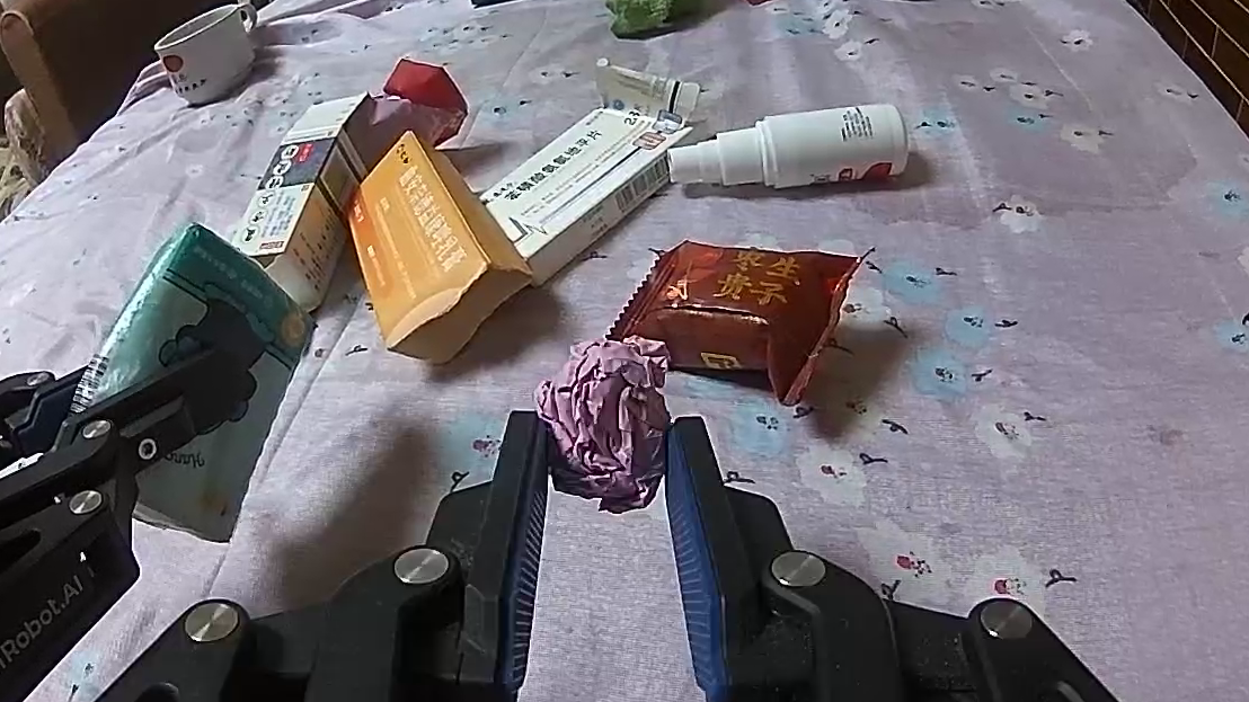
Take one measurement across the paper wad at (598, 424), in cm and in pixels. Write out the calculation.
True size ≈ 2.1 cm
Endpoints: (548, 427), (670, 421)
Size in pixels = √((670 - 548)² + (427 - 421)²) = 122 px
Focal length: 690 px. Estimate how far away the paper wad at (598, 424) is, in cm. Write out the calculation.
Distance from the camera = focal length · true size / size in pixels = 690 · 2.1 / 122 = 11.9 cm
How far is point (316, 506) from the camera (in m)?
0.194
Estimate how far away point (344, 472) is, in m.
0.204
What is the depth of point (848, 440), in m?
0.181
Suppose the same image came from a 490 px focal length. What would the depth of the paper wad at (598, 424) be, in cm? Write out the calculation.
Distance from the camera = focal length · true size / size in pixels = 490 · 2.1 / 122 = 8.4 cm
